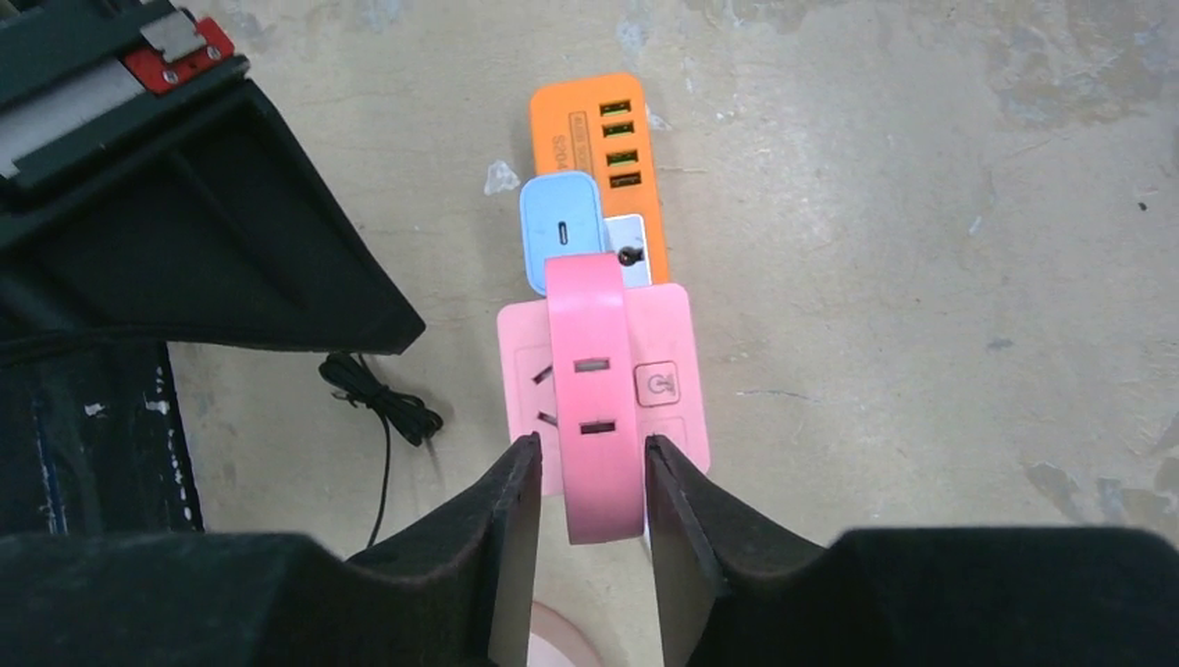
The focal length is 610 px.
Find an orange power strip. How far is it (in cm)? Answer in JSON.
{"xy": [591, 132], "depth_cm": 24.9}
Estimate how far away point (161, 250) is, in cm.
13.6
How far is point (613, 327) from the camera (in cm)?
12.4
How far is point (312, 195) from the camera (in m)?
0.153
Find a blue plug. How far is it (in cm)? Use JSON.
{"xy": [562, 225], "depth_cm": 20.5}
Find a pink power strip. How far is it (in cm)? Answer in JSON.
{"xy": [665, 399], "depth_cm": 15.5}
